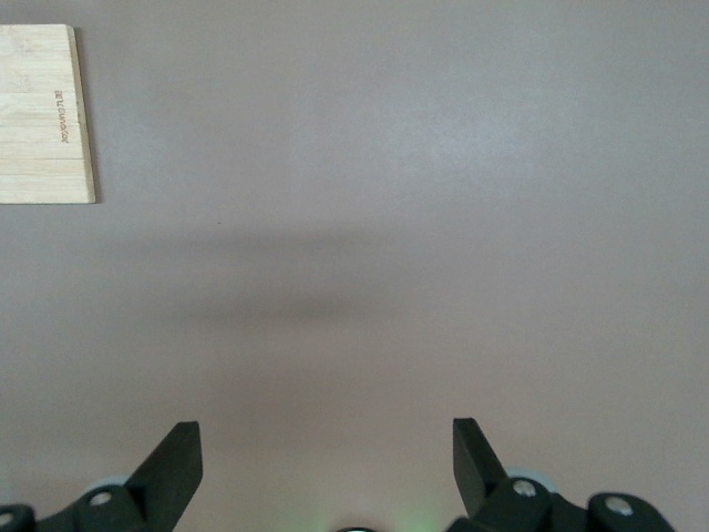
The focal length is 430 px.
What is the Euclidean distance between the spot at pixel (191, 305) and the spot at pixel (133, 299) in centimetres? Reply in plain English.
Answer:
About 9.1 cm.
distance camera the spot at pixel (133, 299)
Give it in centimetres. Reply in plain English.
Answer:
65.4 cm.
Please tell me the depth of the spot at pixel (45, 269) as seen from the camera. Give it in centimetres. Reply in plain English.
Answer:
About 65.2 cm from the camera.
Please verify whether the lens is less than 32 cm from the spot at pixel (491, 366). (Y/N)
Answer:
N
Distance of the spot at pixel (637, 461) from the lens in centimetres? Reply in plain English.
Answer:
Estimated at 65.6 cm.
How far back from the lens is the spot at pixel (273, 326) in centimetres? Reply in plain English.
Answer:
The camera is 64.8 cm from the spot at pixel (273, 326).
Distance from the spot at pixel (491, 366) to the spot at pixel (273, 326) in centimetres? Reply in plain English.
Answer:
roughly 33.3 cm
